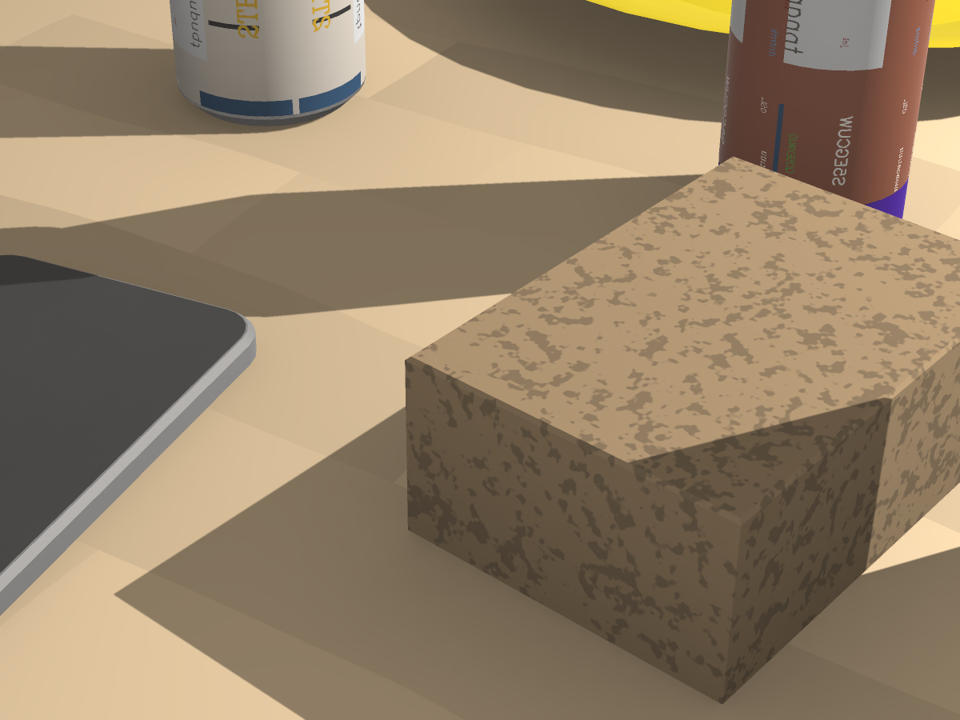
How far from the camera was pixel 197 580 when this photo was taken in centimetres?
36.7

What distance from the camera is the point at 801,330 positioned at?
365 millimetres

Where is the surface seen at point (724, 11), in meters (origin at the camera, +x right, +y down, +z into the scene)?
(0.074, -0.106, 0.583)

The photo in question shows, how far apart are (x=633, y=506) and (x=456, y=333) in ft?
0.175

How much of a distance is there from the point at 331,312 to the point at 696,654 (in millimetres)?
146

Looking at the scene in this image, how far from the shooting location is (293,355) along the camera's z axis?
43.2 centimetres

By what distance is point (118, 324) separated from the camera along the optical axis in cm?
42.7

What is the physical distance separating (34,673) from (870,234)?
0.187 metres

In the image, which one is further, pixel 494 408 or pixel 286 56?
pixel 286 56

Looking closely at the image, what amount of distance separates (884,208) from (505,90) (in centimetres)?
12.8

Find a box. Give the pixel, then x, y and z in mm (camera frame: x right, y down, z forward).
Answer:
[698, 420], at (39, 11, 340)

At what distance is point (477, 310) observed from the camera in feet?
1.472

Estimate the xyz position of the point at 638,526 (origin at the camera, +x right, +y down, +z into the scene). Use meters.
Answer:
(0.028, 0.029, 0.333)

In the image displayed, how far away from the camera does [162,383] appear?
408 millimetres

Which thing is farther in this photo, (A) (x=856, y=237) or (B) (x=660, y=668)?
(A) (x=856, y=237)

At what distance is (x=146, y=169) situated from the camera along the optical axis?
1.658 ft

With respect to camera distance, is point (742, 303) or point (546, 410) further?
point (742, 303)

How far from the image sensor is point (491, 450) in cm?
35.1
